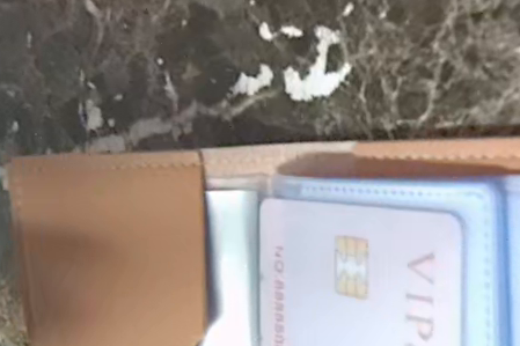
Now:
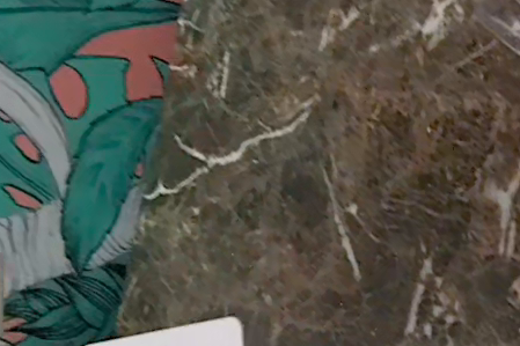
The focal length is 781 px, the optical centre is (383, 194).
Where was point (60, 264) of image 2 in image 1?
out of view
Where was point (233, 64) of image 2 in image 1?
out of view
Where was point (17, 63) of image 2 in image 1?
out of view
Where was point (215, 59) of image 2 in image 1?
out of view
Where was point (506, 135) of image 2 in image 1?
out of view
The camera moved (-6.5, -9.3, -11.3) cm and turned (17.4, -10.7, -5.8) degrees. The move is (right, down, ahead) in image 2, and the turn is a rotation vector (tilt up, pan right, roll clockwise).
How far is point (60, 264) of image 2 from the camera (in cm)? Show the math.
Same point in image 1: out of view, so can't triangulate
Estimated depth ≈ 74.2 cm
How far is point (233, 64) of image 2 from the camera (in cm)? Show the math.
Same point in image 1: out of view, so can't triangulate
Estimated depth ≈ 63.7 cm
